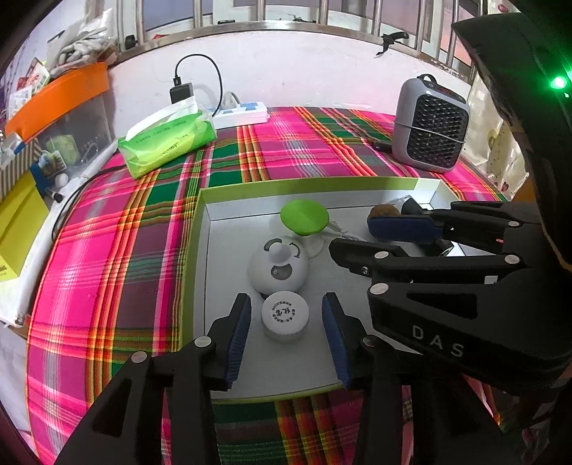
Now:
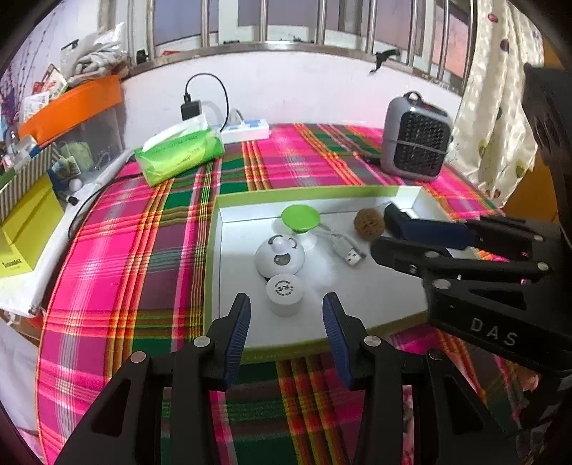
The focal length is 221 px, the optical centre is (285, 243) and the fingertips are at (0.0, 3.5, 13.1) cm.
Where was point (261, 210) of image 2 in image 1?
[256, 205]
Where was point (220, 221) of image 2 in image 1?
[207, 219]
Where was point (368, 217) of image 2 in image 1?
[384, 215]
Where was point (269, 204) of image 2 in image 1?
[265, 198]
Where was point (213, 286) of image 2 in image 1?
[195, 301]
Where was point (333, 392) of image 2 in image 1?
[341, 432]
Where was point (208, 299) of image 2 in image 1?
[188, 317]
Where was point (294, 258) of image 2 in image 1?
[296, 269]
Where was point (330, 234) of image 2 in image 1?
[341, 236]
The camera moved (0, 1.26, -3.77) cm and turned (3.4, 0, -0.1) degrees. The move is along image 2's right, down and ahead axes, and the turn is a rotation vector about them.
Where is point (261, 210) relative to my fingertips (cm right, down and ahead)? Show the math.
In image 1: (256, 205)
Lens distortion: small
Corrected for the turn = (256, 205) rotated by (-3.4, 0, 0.1) degrees = (256, 218)
Disparity in y = 218 − 210 = 8 px, too small to triangulate
Depth by eye ≈ 21.9 cm
Right of the camera = (x − centre x) × depth / focal length = (261 − 285) × 21.9 / 221 = -2.4 cm
Down from the camera = (y − centre y) × depth / focal length = (210 − 243) × 21.9 / 221 = -3.3 cm
From the fingertips = (right, down, depth) − fingertips = (-2.4, -3.3, 21.9) − (0.0, 3.5, 13.1) = (-2.4, -6.8, 8.8) cm
If I closed now, would that point be between the fingertips? no
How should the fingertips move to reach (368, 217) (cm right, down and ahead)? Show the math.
In image 1: (384, 215)
Lens distortion: too large to triangulate
Depth by eye ≈ 19.7 cm
Right of the camera ≈ 7.8 cm
Down from the camera ≈ -2.4 cm
From the fingertips = (right, down, depth) − fingertips = (7.8, -2.4, 19.7) − (0.0, 3.5, 13.1) = (7.8, -5.9, 6.6) cm
If I closed now, would that point be between the fingertips? no
